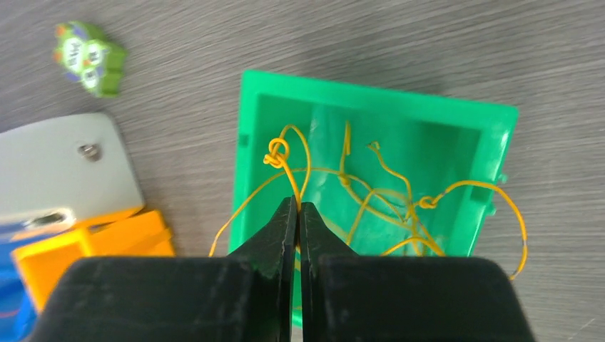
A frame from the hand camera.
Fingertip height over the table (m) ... 0.085
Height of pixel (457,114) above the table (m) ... 0.078
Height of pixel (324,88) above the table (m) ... 0.079
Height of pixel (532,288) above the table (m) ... 0.000
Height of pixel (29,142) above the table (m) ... 0.072
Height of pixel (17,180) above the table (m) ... 0.089
